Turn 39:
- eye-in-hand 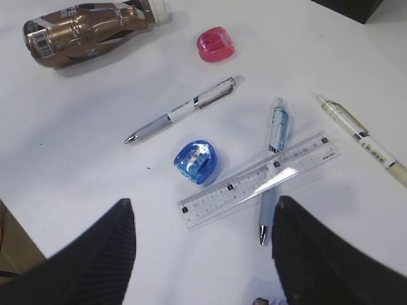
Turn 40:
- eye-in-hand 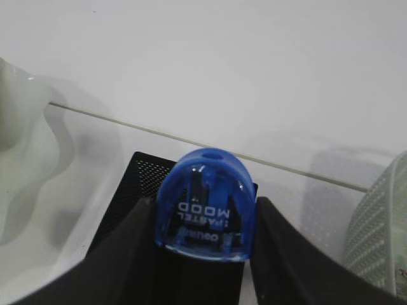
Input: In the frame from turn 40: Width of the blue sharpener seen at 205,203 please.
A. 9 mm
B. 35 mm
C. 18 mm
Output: B. 35 mm
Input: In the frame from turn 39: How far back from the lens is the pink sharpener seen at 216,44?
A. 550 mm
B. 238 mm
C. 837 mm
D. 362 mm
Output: D. 362 mm
